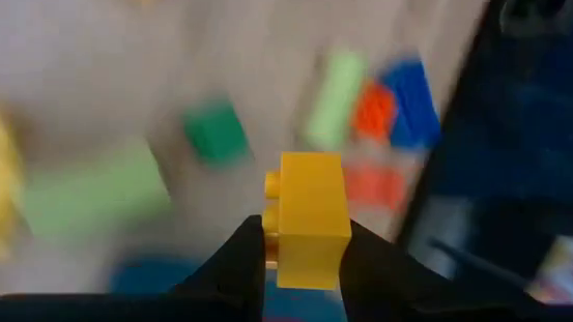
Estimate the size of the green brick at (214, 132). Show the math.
Actual size ≈ 3.2 cm
Endpoints: (203, 105), (227, 163)
Size in pixels = sqrt((227 - 203)^2 + (163 - 105)^2) = 63 px
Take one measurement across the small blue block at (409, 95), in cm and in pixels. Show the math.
Actual size ≈ 6.4 cm
Endpoints: (404, 61), (417, 147)
Size in pixels = sqrt((417 - 404)^2 + (147 - 61)^2) = 87 px
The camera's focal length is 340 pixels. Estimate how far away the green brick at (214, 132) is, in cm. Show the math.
Distance from the camera = focal length * actual size / size in pixels = 340 * 3.2 / 63 = 17.3 cm
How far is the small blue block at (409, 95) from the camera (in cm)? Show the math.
Distance from the camera = focal length * actual size / size in pixels = 340 * 6.4 / 87 = 25.0 cm
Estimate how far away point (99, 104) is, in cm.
17.1
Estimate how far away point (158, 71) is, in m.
0.18
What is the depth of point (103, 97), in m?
0.17
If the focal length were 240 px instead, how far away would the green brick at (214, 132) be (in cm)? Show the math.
Distance from the camera = focal length * actual size / size in pixels = 240 * 3.2 / 63 = 12.2 cm
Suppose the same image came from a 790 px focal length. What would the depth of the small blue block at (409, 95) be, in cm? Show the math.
Distance from the camera = focal length * actual size / size in pixels = 790 * 6.4 / 87 = 58.1 cm
